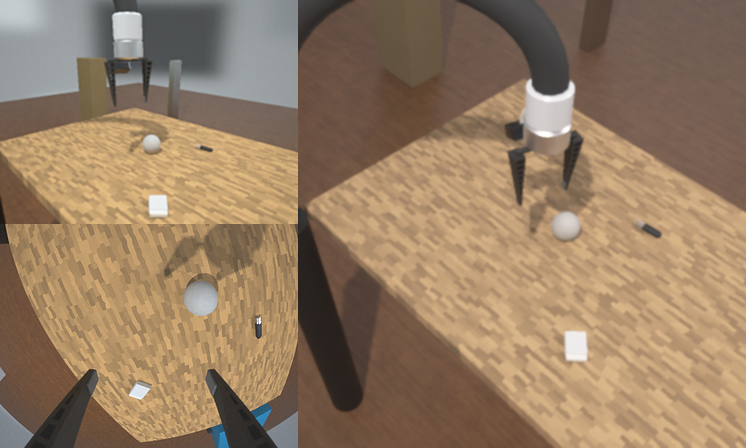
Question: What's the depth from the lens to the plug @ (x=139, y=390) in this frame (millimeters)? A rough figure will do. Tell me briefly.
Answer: It's about 330 mm away.

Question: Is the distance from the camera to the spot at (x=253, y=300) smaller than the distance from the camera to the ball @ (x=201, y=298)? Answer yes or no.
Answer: No

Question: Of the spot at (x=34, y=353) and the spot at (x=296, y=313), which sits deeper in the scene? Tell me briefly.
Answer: It's the spot at (x=34, y=353).

